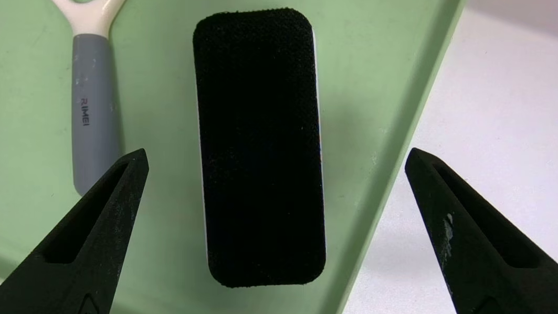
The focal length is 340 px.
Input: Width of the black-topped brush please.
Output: For the black-topped brush, the width is 55 millimetres.
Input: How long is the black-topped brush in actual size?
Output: The true length of the black-topped brush, not its pixel size, is 127 millimetres.
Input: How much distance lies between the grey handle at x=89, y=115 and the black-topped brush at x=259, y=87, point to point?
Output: The actual distance between the grey handle and the black-topped brush is close to 85 millimetres.
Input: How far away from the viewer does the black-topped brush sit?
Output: In camera coordinates, the black-topped brush has a depth of 157 millimetres.
